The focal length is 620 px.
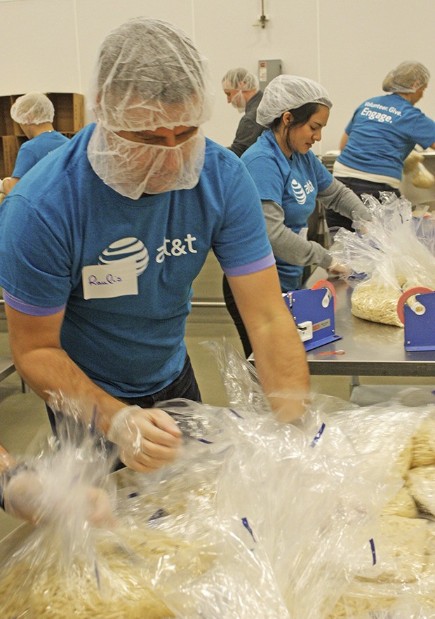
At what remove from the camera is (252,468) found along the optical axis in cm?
79

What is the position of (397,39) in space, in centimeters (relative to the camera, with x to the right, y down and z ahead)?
(171, -257, 592)

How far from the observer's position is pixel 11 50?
693 centimetres

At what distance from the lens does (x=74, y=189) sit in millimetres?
1105

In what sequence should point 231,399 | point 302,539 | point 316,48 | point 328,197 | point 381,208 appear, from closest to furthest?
point 302,539 → point 231,399 → point 381,208 → point 328,197 → point 316,48

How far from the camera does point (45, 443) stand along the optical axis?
0.85 metres

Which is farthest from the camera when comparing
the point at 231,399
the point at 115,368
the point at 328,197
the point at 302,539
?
the point at 328,197

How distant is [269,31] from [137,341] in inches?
228

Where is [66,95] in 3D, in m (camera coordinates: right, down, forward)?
(-1.65, -2.33, 6.77)

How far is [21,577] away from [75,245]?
0.58 metres

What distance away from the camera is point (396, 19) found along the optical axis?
19.3 feet

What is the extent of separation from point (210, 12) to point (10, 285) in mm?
6054

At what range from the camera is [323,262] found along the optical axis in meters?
2.41

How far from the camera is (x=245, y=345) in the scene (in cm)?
254

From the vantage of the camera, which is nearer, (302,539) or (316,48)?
(302,539)

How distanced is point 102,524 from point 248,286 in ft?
2.09

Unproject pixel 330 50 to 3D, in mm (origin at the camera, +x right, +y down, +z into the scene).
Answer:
(1114, -2549, 6113)

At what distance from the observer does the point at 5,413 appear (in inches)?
134

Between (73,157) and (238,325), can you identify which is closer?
(73,157)

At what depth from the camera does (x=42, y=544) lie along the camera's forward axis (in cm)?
74

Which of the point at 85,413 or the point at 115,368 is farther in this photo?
the point at 115,368

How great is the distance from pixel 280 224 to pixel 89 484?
1586mm

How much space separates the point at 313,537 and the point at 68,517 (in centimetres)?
29
